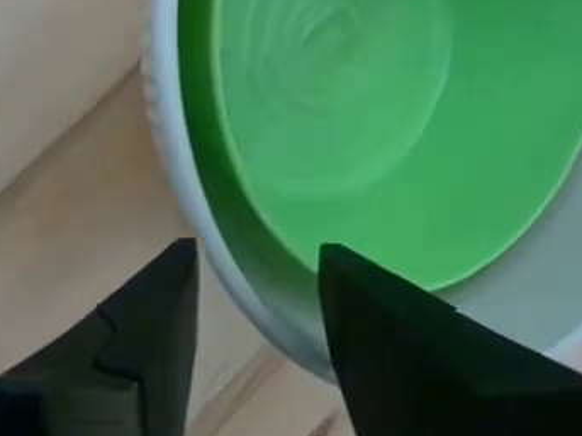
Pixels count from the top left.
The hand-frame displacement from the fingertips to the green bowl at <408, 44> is 5 cm to the right, 3 cm up and 8 cm forward.
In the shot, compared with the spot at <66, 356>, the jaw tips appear higher.
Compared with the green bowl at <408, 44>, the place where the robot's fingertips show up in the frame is lower.
